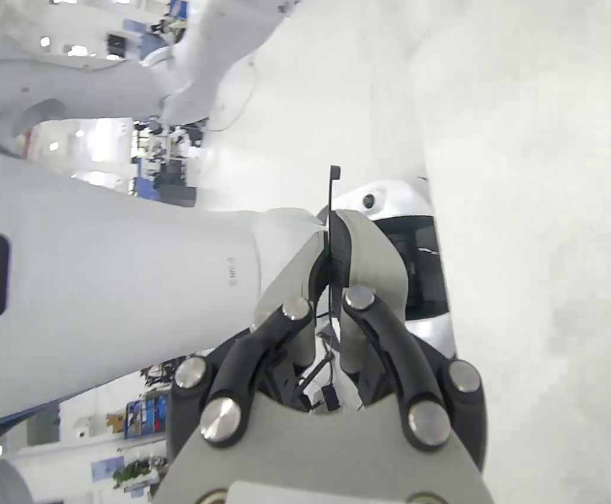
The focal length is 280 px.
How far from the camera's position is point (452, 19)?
276mm

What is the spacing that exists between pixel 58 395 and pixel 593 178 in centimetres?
50.7

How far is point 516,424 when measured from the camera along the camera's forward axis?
239 mm

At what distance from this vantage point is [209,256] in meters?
0.375

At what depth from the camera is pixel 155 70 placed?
0.440m

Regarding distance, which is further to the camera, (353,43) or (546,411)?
(353,43)

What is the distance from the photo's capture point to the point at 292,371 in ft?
0.285

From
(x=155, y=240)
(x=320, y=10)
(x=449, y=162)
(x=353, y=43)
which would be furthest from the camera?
(x=320, y=10)

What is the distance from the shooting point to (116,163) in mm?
4198

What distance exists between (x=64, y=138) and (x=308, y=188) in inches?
163.47

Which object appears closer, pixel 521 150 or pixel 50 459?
pixel 521 150

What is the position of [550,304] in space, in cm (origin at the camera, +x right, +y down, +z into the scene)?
(19.9, 4.3, 21.3)

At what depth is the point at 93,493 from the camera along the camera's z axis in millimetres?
3631

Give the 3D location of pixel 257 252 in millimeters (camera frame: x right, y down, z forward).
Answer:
(-63, 0, 415)

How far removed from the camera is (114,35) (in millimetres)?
4304

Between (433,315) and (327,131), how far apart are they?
54.80 inches

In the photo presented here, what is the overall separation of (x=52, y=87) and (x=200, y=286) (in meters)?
0.335

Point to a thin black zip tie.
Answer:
[330,197]
